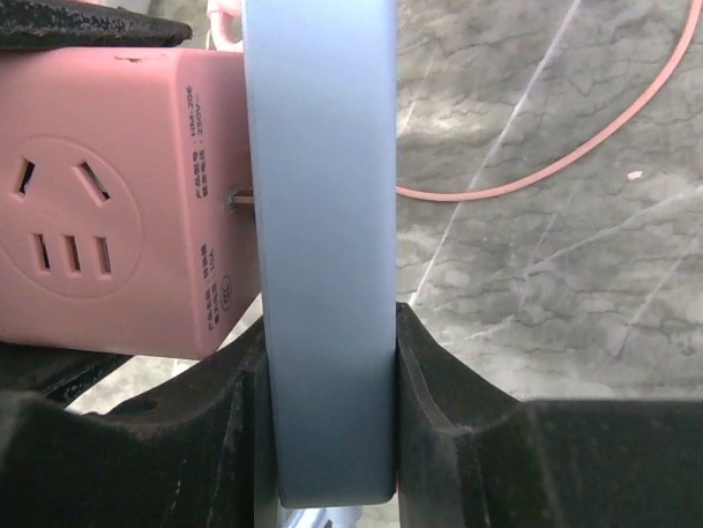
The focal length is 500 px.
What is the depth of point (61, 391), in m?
0.103
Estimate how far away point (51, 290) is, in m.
0.097
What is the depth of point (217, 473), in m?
0.075
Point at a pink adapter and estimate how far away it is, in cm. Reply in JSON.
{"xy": [69, 155], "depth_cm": 8.6}
